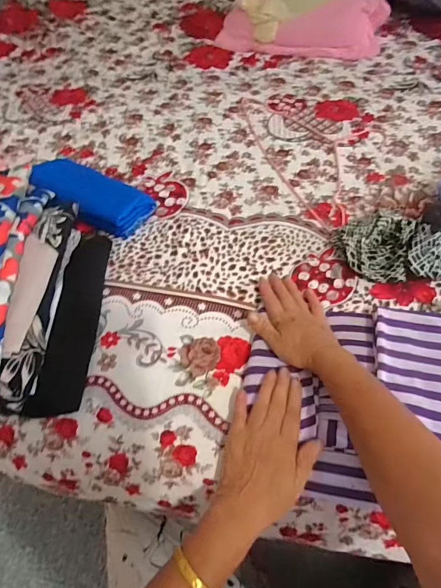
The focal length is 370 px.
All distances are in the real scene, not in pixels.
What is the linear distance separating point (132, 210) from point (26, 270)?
0.195m

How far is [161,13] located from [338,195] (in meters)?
0.767

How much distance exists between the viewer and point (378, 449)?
0.295m

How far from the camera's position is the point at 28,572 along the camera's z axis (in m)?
0.772

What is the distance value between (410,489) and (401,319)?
0.771ft

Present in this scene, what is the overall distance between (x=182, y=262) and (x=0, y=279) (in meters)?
0.233

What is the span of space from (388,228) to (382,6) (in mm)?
632

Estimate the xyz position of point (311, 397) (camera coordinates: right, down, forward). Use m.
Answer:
(0.103, 0.118, 0.416)

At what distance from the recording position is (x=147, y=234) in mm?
588

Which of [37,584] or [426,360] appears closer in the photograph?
[426,360]

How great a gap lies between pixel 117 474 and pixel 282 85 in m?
0.771

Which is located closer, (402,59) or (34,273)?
(34,273)

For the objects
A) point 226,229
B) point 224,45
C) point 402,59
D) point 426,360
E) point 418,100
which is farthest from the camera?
point 224,45

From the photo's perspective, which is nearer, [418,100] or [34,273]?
[34,273]

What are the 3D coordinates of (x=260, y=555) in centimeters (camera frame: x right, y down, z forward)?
(8.7, 56.5, 78.6)

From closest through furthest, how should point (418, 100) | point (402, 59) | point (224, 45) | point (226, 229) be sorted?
point (226, 229)
point (418, 100)
point (402, 59)
point (224, 45)

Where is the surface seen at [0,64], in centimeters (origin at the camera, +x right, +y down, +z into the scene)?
(-52.2, -54.6, 90.6)

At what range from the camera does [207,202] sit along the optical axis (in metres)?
0.614

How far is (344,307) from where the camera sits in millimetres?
496

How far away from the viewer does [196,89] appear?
78.3 centimetres

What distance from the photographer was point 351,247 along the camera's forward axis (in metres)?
0.508

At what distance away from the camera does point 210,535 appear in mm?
344

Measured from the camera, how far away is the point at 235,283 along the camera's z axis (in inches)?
20.70
